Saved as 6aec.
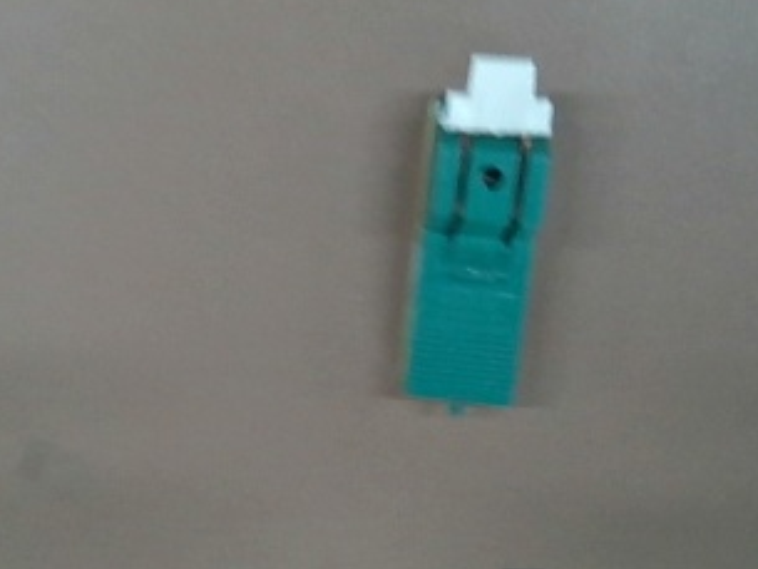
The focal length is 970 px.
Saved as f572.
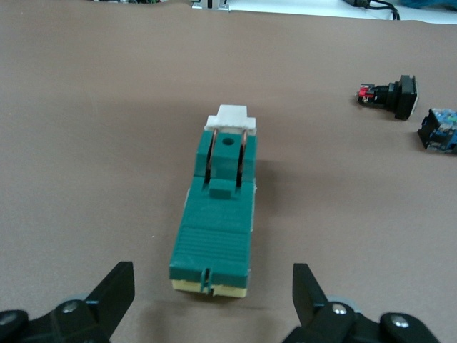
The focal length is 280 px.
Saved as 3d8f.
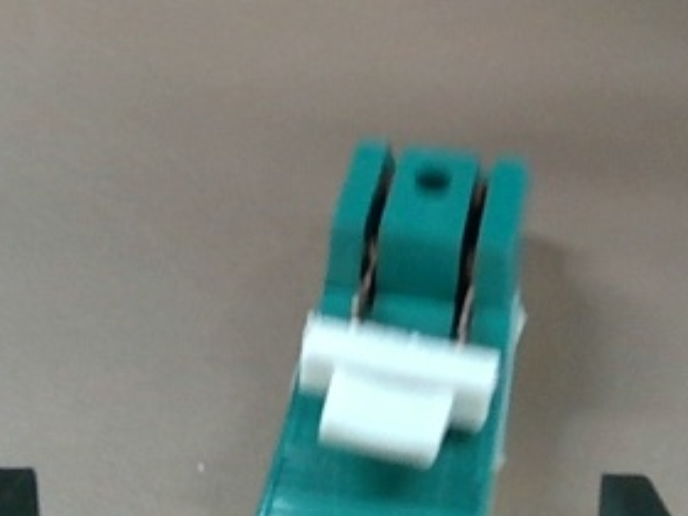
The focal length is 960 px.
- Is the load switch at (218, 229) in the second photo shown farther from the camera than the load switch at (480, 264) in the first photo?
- no
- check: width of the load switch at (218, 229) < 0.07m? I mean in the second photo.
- yes
